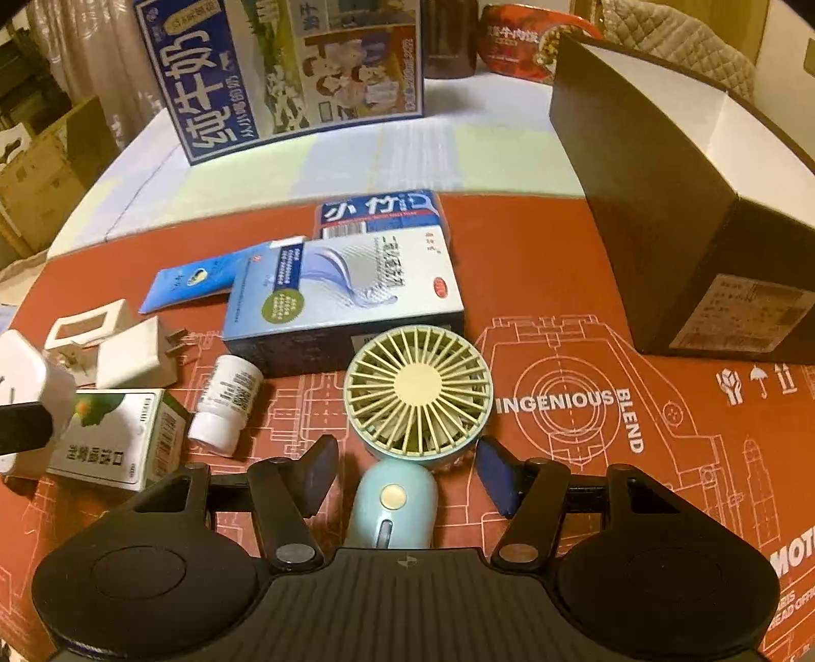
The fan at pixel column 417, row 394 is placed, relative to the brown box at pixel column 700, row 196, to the left in this shot.
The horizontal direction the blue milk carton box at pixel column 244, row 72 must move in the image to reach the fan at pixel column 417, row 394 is right.
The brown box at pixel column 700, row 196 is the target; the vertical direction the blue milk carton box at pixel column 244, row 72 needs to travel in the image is down.
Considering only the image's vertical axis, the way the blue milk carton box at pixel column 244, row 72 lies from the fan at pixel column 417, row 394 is up.
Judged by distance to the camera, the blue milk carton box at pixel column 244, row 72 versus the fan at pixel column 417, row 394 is farther.
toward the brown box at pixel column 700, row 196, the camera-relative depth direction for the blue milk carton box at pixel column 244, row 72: closer
